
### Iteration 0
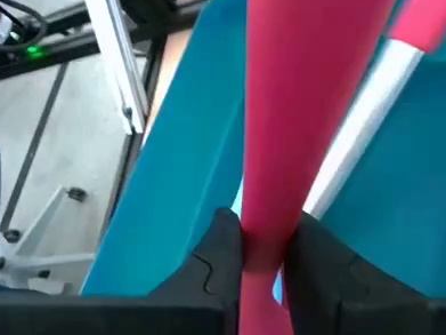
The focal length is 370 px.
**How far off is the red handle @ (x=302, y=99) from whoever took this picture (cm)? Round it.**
5 centimeters.

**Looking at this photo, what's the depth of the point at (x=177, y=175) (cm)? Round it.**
25 centimeters.

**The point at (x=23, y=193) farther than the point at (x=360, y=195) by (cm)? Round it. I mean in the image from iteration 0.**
150 centimeters.


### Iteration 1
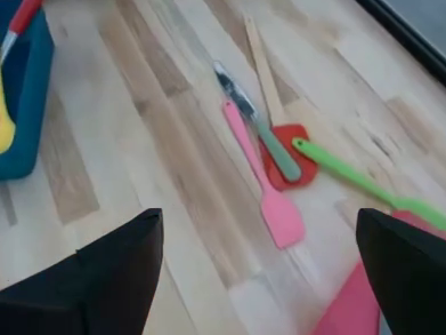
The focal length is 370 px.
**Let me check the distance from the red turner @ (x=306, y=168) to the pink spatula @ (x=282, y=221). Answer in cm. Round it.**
7 centimeters.

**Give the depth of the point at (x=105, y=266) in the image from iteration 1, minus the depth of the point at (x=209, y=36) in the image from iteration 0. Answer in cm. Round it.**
-18 centimeters.

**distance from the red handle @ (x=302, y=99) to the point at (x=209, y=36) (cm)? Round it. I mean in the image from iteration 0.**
21 centimeters.

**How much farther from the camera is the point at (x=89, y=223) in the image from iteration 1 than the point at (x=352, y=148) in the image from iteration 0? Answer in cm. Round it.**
24 centimeters.

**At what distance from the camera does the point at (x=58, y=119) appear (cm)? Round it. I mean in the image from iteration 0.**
182 centimeters.

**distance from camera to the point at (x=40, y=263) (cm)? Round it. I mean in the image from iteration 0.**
124 centimeters.

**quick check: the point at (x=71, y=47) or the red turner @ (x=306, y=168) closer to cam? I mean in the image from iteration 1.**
The red turner @ (x=306, y=168).

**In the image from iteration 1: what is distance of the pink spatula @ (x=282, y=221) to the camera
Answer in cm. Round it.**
42 centimeters.

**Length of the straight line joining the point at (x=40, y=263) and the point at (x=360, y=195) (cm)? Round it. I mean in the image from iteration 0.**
127 centimeters.

